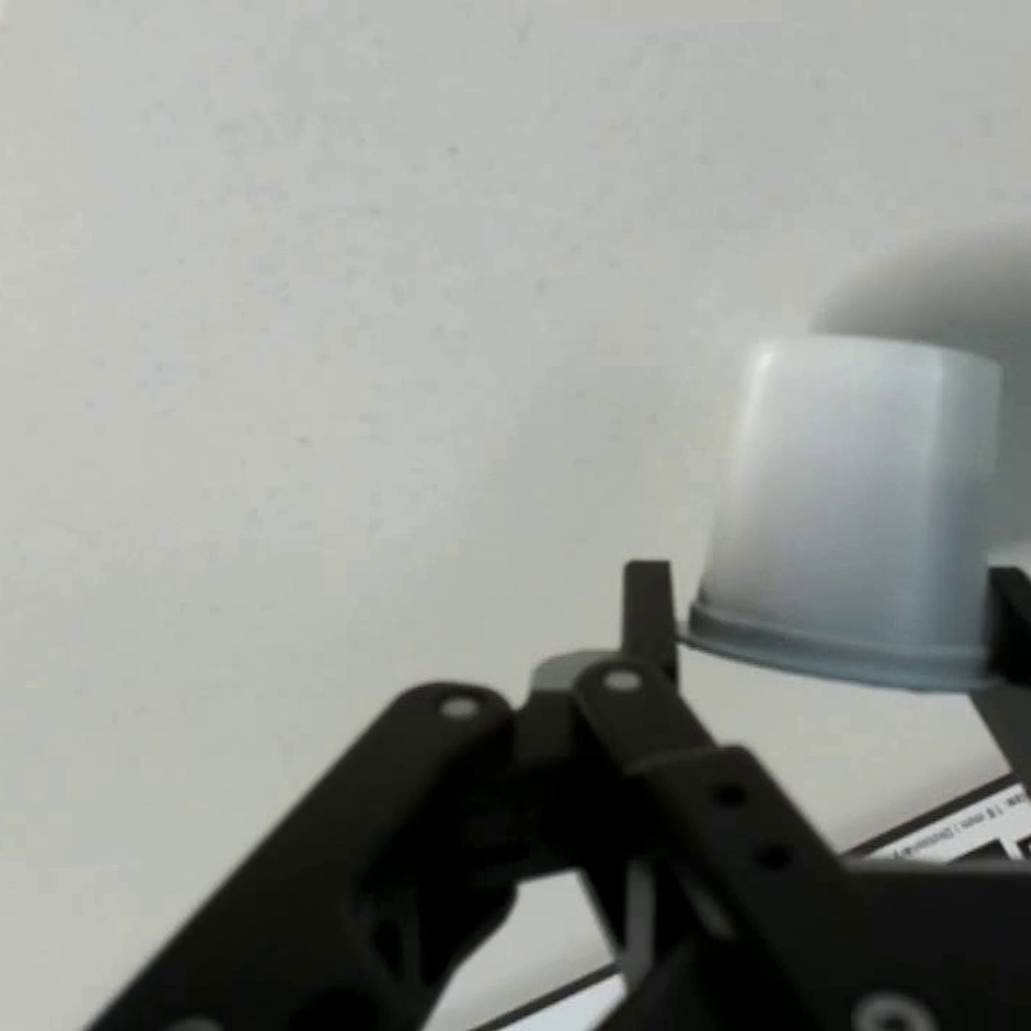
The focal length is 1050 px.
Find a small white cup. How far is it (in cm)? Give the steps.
Pixel: (841, 592)
Edges: (831, 678), (873, 338)
Span in the image = √((873 - 831)² + (678 - 338)²) = 343 px
True span ≈ 4.9 cm
Distance from the camera = focal length × true span / span in the image = 1050 × 4.9 / 343 = 15.0 cm
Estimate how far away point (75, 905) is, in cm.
24.2
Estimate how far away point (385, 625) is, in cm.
20.7
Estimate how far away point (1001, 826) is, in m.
0.229
